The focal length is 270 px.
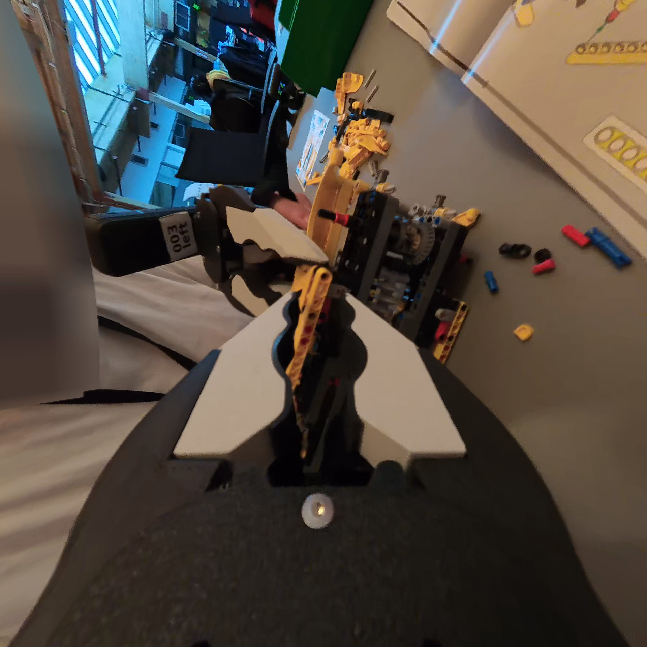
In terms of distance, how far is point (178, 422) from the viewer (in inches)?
2.75

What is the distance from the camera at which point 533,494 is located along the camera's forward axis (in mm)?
55

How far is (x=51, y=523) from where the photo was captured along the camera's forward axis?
9.18 inches

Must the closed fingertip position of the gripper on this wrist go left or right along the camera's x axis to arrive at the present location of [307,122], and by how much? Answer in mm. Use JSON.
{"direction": "left", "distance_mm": 37}

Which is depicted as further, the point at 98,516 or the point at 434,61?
the point at 434,61

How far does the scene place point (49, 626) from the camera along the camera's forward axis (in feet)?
0.133

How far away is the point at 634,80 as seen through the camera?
12.8 centimetres

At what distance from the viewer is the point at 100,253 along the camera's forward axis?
7.62 inches

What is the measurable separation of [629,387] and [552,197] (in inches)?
4.29

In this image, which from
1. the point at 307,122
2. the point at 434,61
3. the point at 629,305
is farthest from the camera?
the point at 307,122

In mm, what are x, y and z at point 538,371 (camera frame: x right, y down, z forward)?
(122, 28, 154)

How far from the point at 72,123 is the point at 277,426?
6356 mm

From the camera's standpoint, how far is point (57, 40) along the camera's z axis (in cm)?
356.4

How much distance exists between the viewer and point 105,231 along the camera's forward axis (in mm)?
190

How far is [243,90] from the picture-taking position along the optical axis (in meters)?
2.978

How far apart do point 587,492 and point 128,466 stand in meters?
0.189

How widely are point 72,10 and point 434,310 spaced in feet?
23.215

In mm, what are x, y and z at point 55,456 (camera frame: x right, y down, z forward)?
(-252, 125, 256)

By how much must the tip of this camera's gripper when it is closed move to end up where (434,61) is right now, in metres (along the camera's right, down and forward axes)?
(0.109, -0.242, 0.114)

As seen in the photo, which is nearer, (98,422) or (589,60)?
(589,60)

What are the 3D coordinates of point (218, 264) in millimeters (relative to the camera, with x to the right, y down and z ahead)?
(-91, -52, 235)

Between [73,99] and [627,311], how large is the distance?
629.6cm

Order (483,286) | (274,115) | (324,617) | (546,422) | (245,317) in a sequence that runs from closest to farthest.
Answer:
(324,617)
(546,422)
(483,286)
(245,317)
(274,115)

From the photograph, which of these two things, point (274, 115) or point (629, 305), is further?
point (274, 115)

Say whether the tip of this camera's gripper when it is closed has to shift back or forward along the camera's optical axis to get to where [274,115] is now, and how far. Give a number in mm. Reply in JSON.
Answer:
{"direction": "forward", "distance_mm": 718}

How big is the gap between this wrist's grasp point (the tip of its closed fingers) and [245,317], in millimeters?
289

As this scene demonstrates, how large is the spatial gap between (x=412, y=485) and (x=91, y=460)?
13.02 inches
